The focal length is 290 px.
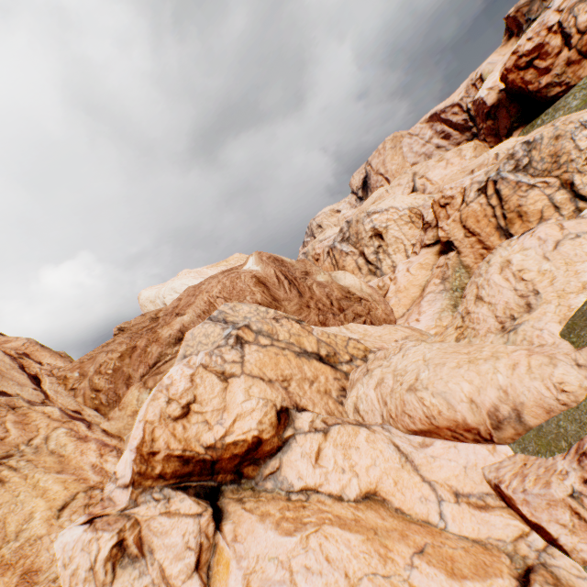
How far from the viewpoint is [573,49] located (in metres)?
43.4

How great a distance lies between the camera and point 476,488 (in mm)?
6922

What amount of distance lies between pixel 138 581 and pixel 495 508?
8.40 metres

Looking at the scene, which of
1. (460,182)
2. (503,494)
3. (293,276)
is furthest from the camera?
(460,182)

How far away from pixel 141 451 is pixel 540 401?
10.1 metres

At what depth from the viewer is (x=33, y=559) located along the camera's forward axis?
23.6ft

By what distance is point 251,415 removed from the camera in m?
9.09

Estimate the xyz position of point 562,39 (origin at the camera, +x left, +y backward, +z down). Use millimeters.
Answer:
(-40786, -44469, -38424)

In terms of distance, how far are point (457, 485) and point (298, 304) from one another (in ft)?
42.4

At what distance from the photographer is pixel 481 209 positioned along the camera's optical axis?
23.7 m

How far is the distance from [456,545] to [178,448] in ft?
23.6

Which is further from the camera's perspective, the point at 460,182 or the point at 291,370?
the point at 460,182

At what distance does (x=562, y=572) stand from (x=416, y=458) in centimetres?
307

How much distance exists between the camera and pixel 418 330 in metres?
21.0

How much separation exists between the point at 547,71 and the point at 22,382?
7507cm

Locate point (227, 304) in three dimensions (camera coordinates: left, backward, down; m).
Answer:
(3.35, -14.99, 0.54)

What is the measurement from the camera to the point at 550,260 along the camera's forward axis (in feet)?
28.9

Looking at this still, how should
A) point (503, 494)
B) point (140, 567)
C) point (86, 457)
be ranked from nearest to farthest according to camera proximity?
1. point (503, 494)
2. point (140, 567)
3. point (86, 457)

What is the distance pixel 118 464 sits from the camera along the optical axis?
10.7 meters

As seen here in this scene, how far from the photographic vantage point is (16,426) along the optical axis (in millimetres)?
10617

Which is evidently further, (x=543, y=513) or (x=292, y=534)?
(x=292, y=534)

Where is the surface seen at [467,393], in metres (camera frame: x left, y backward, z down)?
(-4.44, -7.50, 2.54)

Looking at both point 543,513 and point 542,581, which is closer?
point 542,581
